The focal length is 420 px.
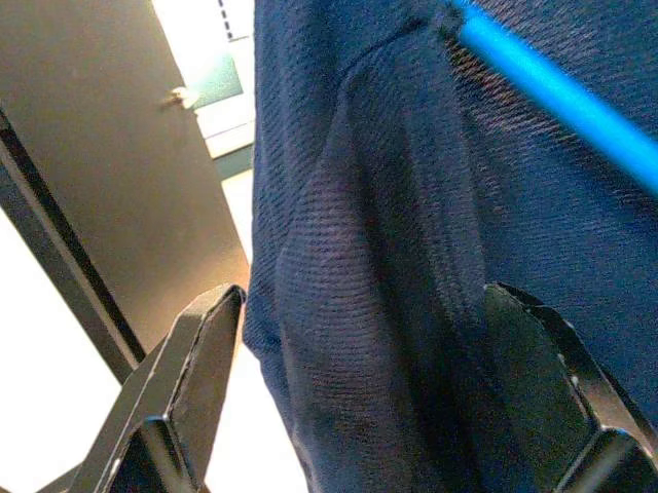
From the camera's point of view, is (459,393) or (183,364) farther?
(459,393)

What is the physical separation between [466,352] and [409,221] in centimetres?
3.7

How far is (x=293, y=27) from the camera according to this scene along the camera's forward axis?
82 mm

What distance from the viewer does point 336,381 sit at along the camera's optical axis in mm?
91

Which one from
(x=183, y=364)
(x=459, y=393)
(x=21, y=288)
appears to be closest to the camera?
(x=183, y=364)

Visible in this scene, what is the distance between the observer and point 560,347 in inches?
2.99

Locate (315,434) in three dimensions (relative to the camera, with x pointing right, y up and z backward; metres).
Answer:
(-0.004, -0.046, -0.099)

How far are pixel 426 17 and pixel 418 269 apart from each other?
5.3cm

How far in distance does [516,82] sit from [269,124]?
54mm

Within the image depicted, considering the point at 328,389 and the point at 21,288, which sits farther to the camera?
the point at 21,288

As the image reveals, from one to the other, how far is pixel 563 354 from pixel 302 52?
0.248 feet

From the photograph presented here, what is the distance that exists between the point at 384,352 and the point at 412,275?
0.019 m

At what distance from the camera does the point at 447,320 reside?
10.0cm

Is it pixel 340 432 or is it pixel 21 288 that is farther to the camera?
pixel 21 288

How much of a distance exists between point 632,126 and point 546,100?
0.017 meters

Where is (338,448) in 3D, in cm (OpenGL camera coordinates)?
(0.2, -4.9, -9.8)

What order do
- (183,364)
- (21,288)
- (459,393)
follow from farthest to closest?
1. (21,288)
2. (459,393)
3. (183,364)

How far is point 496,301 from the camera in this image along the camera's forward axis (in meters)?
0.095

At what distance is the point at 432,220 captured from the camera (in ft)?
0.299

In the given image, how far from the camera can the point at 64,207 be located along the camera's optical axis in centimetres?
75.6

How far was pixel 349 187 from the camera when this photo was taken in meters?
0.085

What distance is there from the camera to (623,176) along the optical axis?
0.090 metres

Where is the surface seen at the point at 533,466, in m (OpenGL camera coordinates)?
(0.041, -0.045, -0.082)
